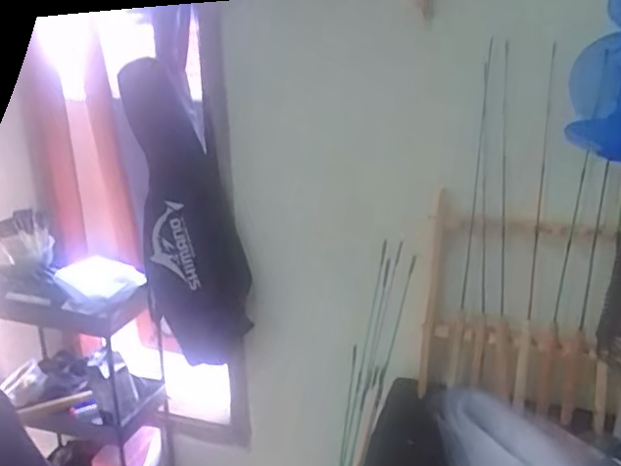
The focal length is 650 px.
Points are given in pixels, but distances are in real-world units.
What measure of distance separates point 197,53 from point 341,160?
0.362 meters

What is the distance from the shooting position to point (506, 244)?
1.101 metres

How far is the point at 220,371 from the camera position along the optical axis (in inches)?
60.00

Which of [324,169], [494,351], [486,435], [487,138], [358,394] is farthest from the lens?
[324,169]

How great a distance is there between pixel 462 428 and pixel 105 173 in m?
1.003

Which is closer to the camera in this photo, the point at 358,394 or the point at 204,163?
the point at 358,394

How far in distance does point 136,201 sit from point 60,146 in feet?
0.693

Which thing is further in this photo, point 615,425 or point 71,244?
point 71,244

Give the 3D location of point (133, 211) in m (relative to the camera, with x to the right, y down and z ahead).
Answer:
(-0.422, -0.050, 1.547)

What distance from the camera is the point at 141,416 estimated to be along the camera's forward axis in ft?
4.492

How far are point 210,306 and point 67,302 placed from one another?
0.281 m

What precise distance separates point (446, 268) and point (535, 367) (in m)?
0.232

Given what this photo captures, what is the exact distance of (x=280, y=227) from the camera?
1.732 metres

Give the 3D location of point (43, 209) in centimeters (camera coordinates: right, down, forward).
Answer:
(-57.2, -5.1, 138.9)

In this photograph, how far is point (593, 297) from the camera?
1205 mm

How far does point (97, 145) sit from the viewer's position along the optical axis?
5.010ft

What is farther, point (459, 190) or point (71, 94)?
point (71, 94)

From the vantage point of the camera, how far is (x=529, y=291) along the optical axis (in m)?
1.167

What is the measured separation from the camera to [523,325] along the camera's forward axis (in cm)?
109.5

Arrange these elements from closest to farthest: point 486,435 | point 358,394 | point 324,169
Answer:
point 358,394 → point 486,435 → point 324,169

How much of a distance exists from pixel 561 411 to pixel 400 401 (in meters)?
0.286

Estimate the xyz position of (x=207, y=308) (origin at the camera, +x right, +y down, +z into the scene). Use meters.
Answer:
(-0.193, 0.142, 1.211)

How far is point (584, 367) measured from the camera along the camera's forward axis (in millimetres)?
1078
